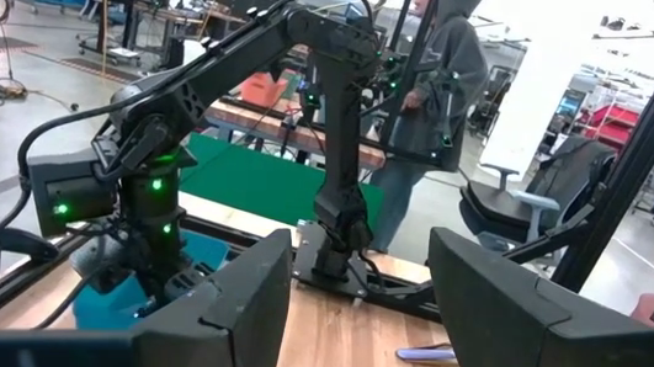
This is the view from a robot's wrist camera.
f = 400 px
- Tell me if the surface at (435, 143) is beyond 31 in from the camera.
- yes
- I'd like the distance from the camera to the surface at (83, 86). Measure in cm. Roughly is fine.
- approx. 430 cm
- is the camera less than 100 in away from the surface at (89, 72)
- no
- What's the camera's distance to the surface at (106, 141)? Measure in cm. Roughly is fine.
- approx. 38 cm
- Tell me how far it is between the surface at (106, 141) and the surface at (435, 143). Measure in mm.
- approx. 1513 mm
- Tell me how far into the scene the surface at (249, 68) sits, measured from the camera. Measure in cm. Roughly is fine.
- approx. 42 cm
